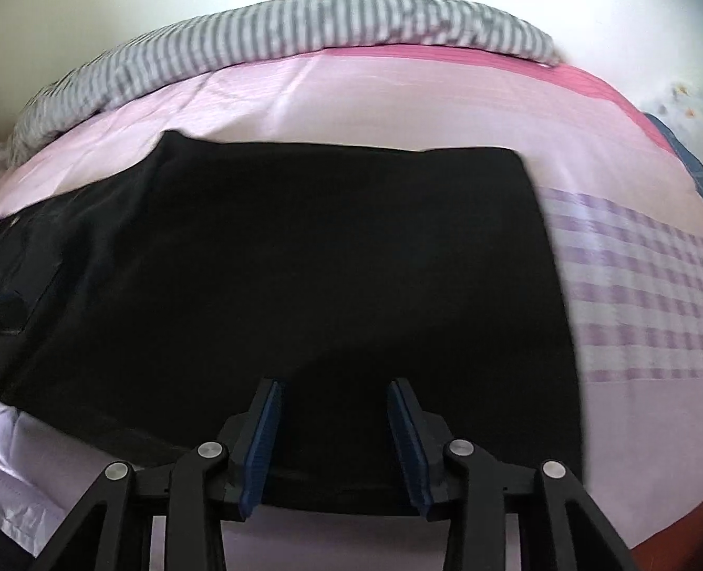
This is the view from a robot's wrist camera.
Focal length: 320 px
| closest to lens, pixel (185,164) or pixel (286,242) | pixel (286,242) |
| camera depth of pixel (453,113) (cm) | 25 |
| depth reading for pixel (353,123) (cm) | 24 |
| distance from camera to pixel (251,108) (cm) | 28 |
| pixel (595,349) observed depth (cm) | 13 |
